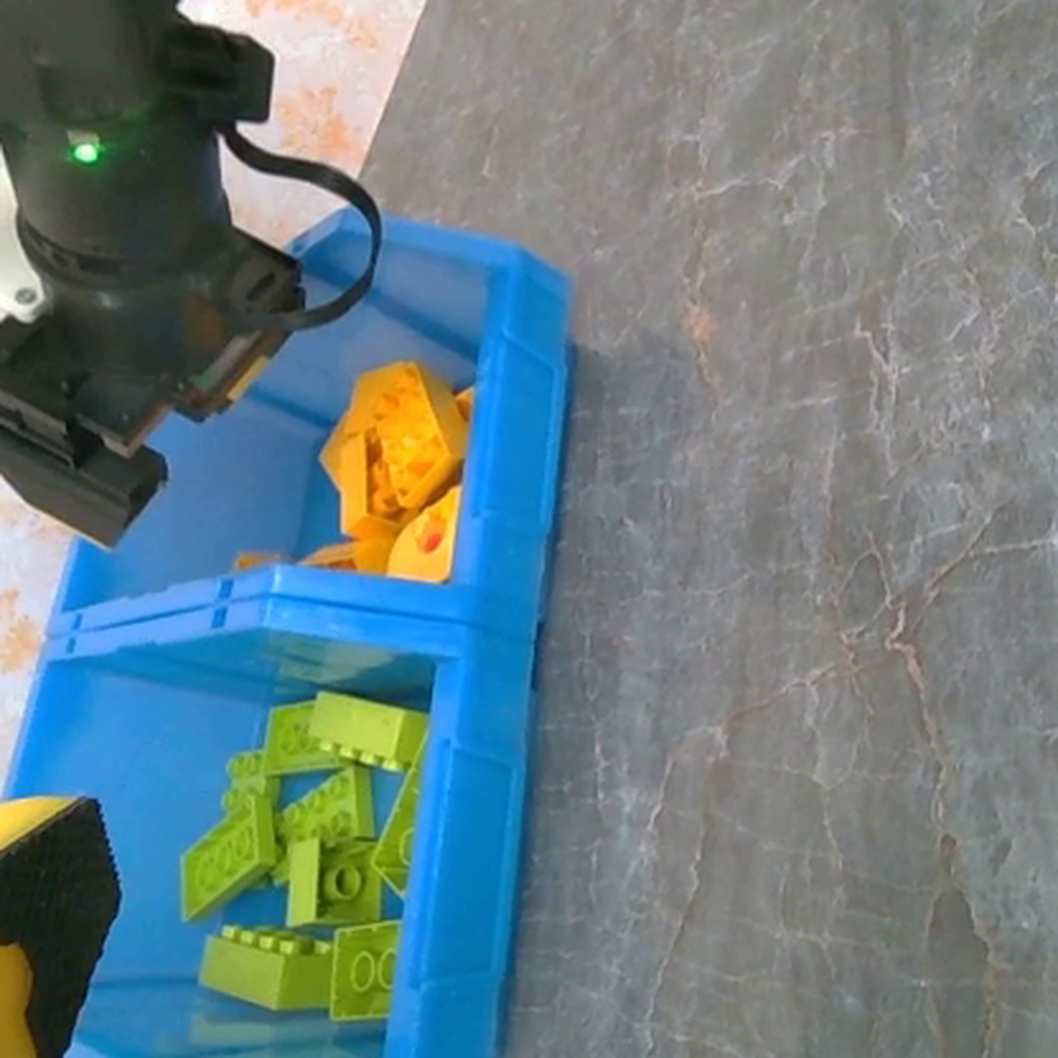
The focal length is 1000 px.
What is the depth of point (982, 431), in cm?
29.3
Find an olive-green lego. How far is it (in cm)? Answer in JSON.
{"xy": [331, 881], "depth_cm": 39.5}
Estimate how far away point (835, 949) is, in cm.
27.4
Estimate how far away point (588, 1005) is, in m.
0.323
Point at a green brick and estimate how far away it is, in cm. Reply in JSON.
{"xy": [372, 733], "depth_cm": 39.2}
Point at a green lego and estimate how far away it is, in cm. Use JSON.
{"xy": [367, 949], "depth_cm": 37.3}
